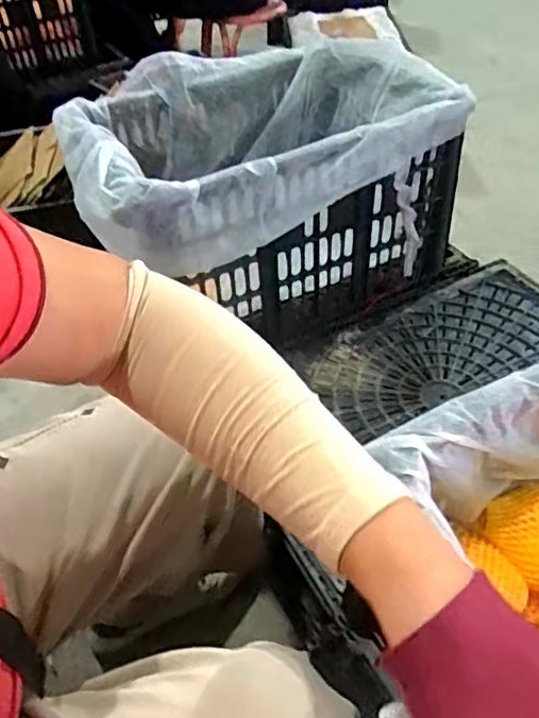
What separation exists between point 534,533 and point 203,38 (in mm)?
2220

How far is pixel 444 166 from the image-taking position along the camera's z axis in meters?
0.896

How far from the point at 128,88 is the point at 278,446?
2.966 feet

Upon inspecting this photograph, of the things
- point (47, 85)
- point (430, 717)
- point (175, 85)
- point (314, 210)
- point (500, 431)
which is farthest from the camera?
point (47, 85)

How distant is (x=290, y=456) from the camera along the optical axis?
0.278 metres

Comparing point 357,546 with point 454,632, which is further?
point 357,546

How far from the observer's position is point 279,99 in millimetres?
1082

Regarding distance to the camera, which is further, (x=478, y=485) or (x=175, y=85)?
(x=175, y=85)

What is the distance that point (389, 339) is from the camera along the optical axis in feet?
3.092

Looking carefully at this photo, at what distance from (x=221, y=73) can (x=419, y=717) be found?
3.337ft

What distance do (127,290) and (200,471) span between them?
24.7 cm

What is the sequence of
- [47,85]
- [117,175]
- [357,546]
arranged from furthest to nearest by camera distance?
1. [47,85]
2. [117,175]
3. [357,546]

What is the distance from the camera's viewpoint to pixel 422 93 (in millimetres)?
924

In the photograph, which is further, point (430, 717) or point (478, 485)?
point (478, 485)

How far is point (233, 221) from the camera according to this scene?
0.777 metres

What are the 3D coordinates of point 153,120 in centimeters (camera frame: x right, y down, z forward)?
(-19.0, -39.1, 99.8)

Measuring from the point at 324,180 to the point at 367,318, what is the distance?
0.843ft

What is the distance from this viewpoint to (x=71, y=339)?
320mm

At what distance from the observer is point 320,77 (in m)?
1.096

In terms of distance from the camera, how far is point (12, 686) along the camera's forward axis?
40.8cm

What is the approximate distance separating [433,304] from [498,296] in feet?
0.366

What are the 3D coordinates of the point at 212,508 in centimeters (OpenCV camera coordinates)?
(-5.5, 14.2, 57.8)

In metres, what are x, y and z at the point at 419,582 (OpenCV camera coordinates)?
(0.057, 0.085, 0.232)
